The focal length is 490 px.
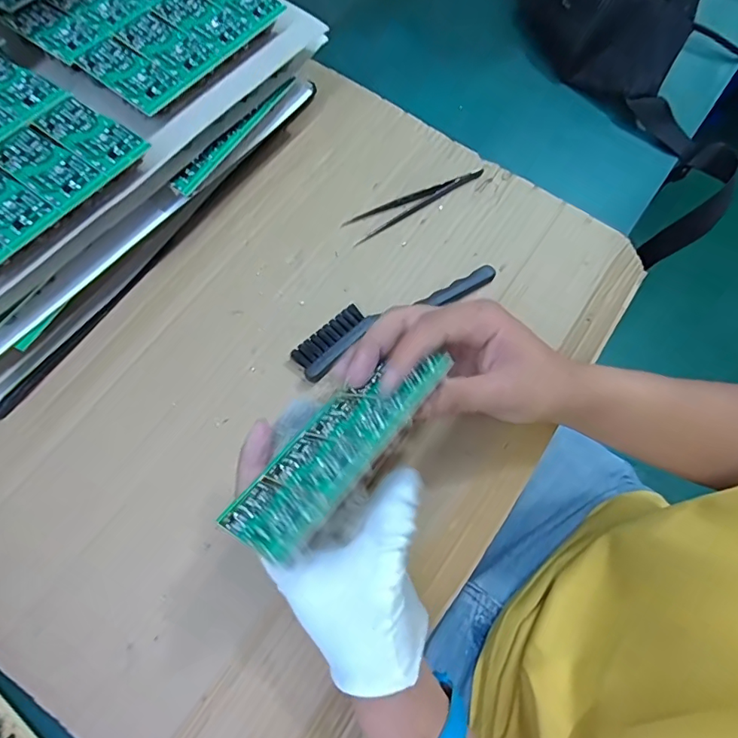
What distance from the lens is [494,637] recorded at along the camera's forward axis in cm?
43.5

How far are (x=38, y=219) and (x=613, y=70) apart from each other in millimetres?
480

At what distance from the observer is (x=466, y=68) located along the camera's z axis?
1.580 ft

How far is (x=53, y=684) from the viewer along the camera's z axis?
0.957 feet

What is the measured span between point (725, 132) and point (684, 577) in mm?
1378

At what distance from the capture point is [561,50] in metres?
0.467

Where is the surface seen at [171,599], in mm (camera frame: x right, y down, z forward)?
(-126, 147, 311)

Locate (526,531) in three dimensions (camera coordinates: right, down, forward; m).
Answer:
(0.161, 0.166, 0.498)

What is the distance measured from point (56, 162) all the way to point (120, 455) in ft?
0.618

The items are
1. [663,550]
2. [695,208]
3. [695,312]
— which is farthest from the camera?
[695,312]

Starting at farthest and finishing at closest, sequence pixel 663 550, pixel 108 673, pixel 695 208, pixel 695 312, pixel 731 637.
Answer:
1. pixel 695 312
2. pixel 695 208
3. pixel 663 550
4. pixel 108 673
5. pixel 731 637

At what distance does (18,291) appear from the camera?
307 mm

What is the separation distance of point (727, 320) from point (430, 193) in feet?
4.112

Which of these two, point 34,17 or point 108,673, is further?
point 34,17

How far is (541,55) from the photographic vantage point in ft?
1.557

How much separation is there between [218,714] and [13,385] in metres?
0.251

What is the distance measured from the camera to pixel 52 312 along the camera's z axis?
33.4cm

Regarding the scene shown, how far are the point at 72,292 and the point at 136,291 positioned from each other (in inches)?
1.92

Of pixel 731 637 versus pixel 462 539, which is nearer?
pixel 731 637

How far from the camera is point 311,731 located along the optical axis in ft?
0.978

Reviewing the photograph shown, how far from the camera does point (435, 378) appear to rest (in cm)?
26.9

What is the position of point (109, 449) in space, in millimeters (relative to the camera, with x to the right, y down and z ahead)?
(-177, 55, 335)

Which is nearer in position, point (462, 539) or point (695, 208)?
point (462, 539)
